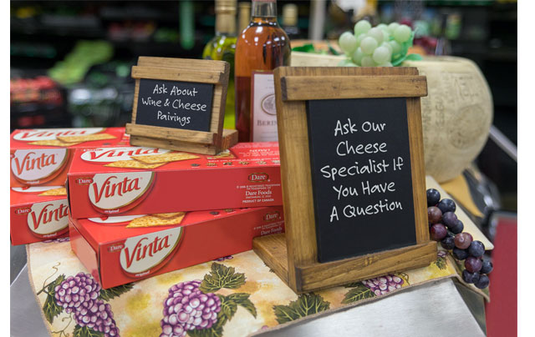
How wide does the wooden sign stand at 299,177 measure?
14.3 centimetres
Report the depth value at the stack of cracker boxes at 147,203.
62.0 centimetres
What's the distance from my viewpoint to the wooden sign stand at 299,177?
54.4 centimetres
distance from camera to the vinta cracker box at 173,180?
62.1 centimetres
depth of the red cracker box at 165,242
58.2 centimetres
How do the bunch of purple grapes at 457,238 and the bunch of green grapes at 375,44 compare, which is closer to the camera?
the bunch of purple grapes
